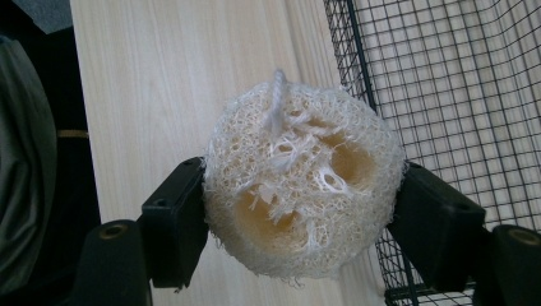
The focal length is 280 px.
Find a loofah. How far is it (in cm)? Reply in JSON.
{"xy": [305, 157], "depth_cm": 6.9}
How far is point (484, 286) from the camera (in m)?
0.062
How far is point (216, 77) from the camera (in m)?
0.259
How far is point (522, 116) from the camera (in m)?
0.236
